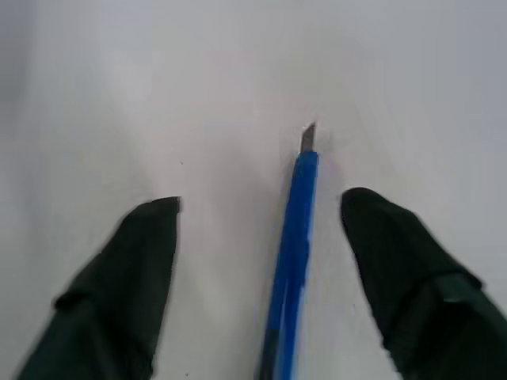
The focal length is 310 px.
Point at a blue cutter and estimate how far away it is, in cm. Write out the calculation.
Pixel: (295, 238)
Edge pixels: (279, 250), (309, 254)
Size in the image = √((309 - 279)² + (254 - 250)²) = 30 px
True size ≈ 1.2 cm
Depth = focal length × true size / size in the image = 310 × 1.2 / 30 = 12.4 cm
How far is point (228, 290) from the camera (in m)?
0.125
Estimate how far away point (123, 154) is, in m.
0.158
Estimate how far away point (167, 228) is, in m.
0.084
